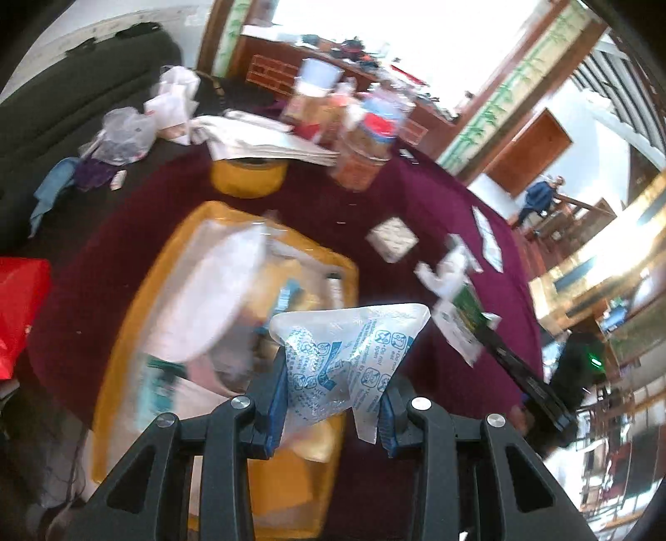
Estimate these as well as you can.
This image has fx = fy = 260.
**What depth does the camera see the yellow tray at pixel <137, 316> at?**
16.5 centimeters.

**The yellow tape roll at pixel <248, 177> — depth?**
30.2 centimeters.

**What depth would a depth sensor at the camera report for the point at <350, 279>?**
28.7 centimeters.

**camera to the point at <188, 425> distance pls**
6.7 centimeters.

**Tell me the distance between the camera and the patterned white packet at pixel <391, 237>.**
37.6 centimeters.

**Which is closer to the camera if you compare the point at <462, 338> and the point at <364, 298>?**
The point at <462, 338>.

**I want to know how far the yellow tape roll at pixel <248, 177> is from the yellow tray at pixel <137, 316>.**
22.3 centimeters.

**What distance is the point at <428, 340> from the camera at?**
33.7 centimeters.

